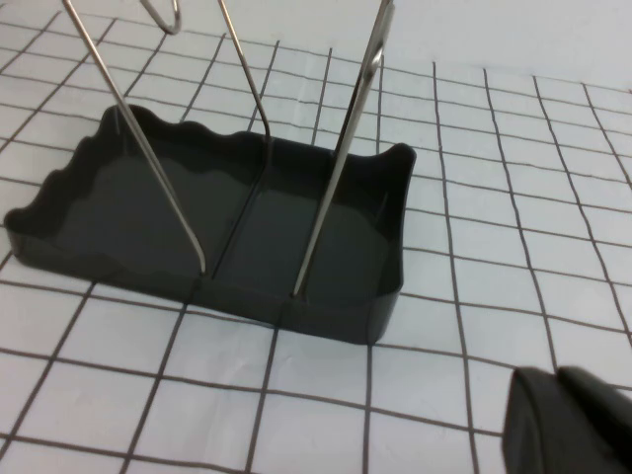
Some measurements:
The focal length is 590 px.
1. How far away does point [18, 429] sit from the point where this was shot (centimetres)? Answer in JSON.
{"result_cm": 27}
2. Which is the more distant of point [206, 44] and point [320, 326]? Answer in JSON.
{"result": "point [206, 44]"}
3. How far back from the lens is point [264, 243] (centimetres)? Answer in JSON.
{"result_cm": 37}
